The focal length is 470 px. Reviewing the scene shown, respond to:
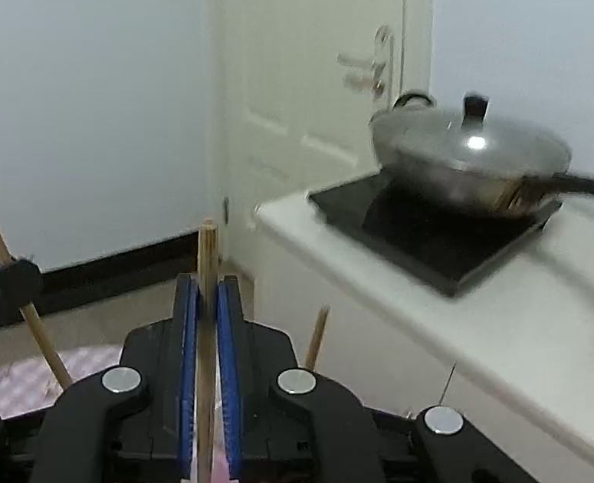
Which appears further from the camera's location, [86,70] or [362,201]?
[86,70]

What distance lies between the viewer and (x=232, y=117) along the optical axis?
1.691 m

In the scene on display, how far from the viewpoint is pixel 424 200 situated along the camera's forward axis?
0.647 meters

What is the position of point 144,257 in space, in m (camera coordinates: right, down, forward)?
(-0.627, 0.073, 1.899)

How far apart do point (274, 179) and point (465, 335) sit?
117.0cm

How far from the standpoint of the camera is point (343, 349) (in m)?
0.650

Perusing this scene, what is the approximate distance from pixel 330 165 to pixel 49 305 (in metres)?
1.190

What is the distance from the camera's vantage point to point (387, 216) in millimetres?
665

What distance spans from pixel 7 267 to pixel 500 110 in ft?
3.012

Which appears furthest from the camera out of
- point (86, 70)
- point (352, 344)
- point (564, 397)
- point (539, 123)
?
point (86, 70)

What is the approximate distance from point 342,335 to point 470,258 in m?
0.201

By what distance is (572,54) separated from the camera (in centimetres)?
69.4

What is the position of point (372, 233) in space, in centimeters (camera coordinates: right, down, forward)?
(10.0, -0.9, 62.3)

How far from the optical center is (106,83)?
1.497 m

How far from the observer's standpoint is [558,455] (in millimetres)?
395

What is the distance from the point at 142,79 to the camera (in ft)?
5.146

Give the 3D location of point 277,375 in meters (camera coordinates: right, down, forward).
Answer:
(-0.003, 0.026, 0.089)

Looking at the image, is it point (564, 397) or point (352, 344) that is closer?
point (564, 397)

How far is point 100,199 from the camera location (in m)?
1.683

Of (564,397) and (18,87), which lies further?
(18,87)

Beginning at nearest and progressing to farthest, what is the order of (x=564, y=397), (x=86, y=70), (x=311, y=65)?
(x=564, y=397), (x=311, y=65), (x=86, y=70)

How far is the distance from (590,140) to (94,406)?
2.908ft
